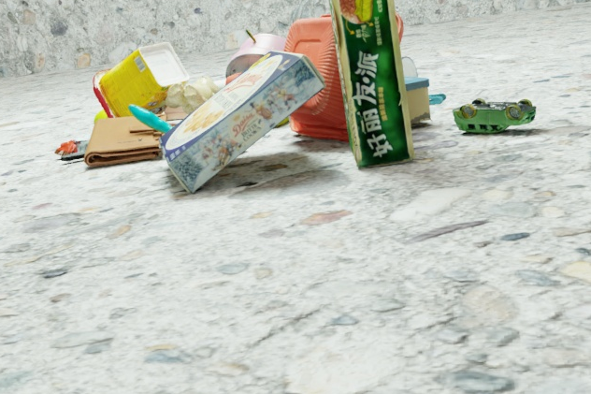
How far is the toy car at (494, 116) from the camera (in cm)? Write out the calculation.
Edges: (453, 116), (535, 116)
Actual size ≈ 9.2 cm
Size in pixels = 535 - 453 = 82 px
Focal length ≈ 860 px
Distance = focal length * actual size / size in pixels = 860 * 9.2 / 82 = 96.5 cm
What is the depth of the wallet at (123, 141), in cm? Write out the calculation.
Edges: (87, 143), (162, 134)
Actual size ≈ 10.2 cm
Size in pixels = sqrt((162 - 87)^2 + (143 - 134)^2) = 76 px
Distance = focal length * actual size / size in pixels = 860 * 10.2 / 76 = 115.4 cm
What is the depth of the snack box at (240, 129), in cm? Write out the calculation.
Edges: (170, 170), (308, 60)
Actual size ≈ 19.8 cm
Size in pixels = sqrt((308 - 170)^2 + (170 - 60)^2) = 176 px
Distance = focal length * actual size / size in pixels = 860 * 19.8 / 176 = 96.8 cm
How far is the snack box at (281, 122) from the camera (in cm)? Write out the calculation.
Edges: (234, 76), (288, 125)
Actual size ≈ 10.6 cm
Size in pixels = sqrt((288 - 234)^2 + (125 - 76)^2) = 73 px
Distance = focal length * actual size / size in pixels = 860 * 10.6 / 73 = 124.9 cm
